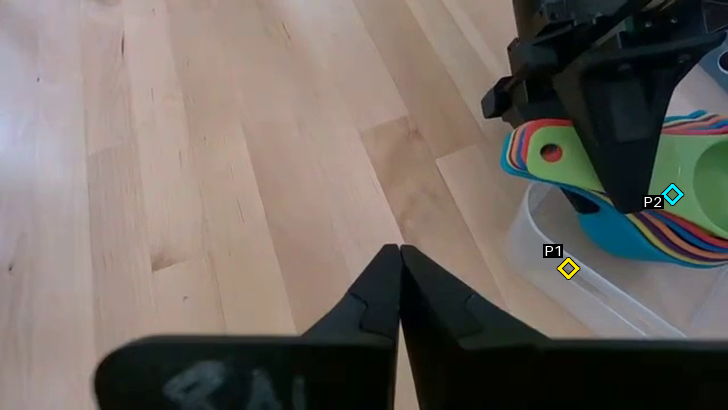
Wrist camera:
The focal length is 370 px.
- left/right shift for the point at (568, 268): Right 131mm.
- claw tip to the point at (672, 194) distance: 157mm.
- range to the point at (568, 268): 255mm.
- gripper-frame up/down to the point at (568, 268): Down 75mm.
